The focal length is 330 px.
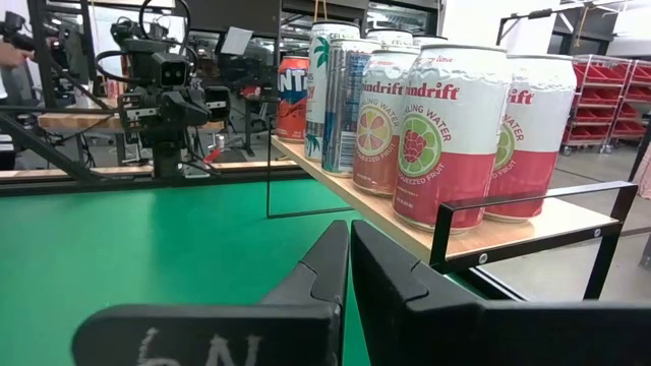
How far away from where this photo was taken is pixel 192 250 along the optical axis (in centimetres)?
45.2

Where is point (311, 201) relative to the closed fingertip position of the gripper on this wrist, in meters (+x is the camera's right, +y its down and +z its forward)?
(-0.034, 0.022, 0.525)

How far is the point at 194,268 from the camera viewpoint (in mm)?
413

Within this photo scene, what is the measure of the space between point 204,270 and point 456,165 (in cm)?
32.3

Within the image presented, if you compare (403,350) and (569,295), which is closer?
(403,350)

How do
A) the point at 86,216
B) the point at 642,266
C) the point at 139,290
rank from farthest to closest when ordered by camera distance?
the point at 642,266
the point at 86,216
the point at 139,290

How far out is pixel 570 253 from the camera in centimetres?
208.4

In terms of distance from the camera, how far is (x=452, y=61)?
23.4 centimetres

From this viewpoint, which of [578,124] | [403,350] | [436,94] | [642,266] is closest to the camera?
[403,350]

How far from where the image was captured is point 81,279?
38.1 centimetres

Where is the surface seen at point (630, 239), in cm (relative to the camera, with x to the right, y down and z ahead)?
(220.5, 42.3, 235.1)

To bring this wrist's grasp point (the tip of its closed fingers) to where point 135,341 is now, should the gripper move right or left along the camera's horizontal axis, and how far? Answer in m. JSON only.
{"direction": "left", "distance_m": 0.030}

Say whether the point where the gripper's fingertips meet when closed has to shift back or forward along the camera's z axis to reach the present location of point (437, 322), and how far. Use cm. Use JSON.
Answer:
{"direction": "back", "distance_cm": 6.1}

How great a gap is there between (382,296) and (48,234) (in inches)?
22.47

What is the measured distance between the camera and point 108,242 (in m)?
0.458

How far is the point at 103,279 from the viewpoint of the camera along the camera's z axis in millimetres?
384

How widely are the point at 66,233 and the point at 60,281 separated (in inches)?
5.01

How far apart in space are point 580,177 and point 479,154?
4042 millimetres

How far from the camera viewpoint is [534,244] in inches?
10.26

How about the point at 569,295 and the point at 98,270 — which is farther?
the point at 569,295

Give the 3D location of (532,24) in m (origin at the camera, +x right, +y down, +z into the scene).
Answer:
(2.643, -1.977, 4.138)

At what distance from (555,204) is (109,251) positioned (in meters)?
0.534

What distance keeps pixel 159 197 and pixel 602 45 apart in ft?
18.834

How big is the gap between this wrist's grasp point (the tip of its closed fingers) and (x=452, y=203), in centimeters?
15.2

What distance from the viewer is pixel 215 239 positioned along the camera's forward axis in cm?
48.5

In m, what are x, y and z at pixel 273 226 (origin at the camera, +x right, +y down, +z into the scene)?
(-0.083, 0.073, 0.536)

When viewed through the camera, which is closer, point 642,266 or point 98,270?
point 98,270
